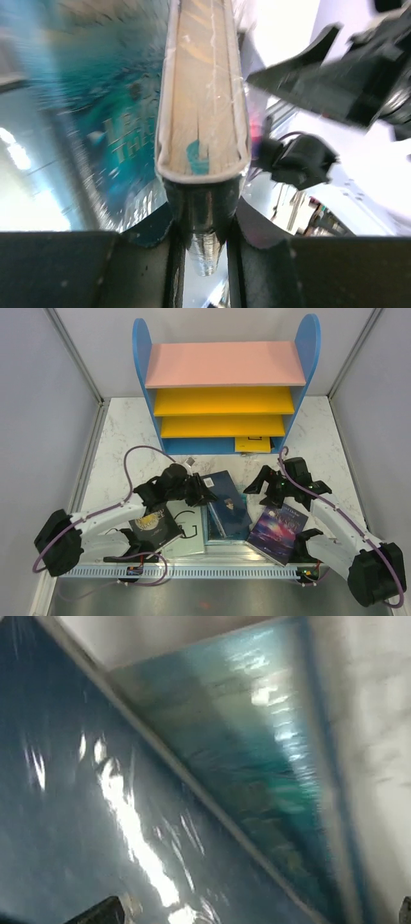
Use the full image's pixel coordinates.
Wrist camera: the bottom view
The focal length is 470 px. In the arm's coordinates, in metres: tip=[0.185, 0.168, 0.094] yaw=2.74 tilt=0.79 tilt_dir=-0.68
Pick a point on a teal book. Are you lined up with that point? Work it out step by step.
Teal book: pixel (257, 755)
Spot straight below the gripper: (405, 795)
Offset right in the picture ≈ -0.055 m
Offset up in the picture ≈ 0.010 m
Picture right, in the arm's axes = (cos(yaw), sin(yaw)) = (cos(2.74), sin(2.74)) = (-0.920, 0.391)
Picture up, in the arm's axes = (-sin(yaw), cos(yaw)) = (-0.391, -0.920)
Move = offset right × picture right + offset up × picture up = -0.055 × (-0.920, 0.391) + 0.010 × (-0.391, -0.920) = (0.047, -0.031) m
New position = tip + move = (0.185, 0.168) + (0.047, -0.031) = (0.232, 0.137) m
Distance to move = √(0.047² + (-0.031)²) = 0.056 m
Lined up (within 0.02 m)? 0.056 ≥ 0.02, so no
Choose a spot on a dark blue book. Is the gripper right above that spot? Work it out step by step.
Dark blue book: pixel (123, 887)
Spot straight below the gripper: (405, 795)
Offset right in the picture ≈ -0.079 m
Offset up in the picture ≈ -0.040 m
Picture right, in the arm's axes = (cos(yaw), sin(yaw)) = (cos(2.74), sin(2.74)) = (-0.920, 0.391)
Picture up, in the arm's axes = (-sin(yaw), cos(yaw)) = (-0.391, -0.920)
Move = offset right × picture right + offset up × picture up = -0.079 × (-0.920, 0.391) + (-0.040) × (-0.391, -0.920) = (0.088, 0.006) m
New position = tip + move = (0.185, 0.168) + (0.088, 0.006) = (0.273, 0.174) m
Distance to move = √(0.088² + 0.006²) = 0.088 m
Lined up (within 0.02 m)? 0.088 ≥ 0.02, so no
